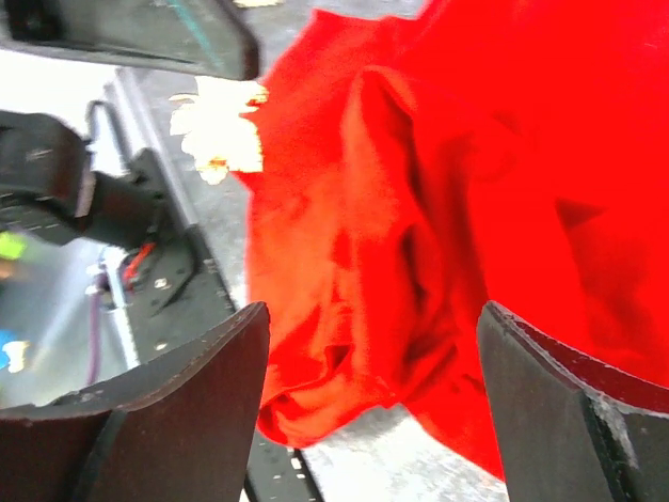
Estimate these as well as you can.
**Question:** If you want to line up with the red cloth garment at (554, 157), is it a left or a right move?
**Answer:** Right

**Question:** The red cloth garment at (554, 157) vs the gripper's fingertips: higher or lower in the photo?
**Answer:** Higher

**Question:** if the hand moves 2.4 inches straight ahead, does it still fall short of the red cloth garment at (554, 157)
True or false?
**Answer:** True

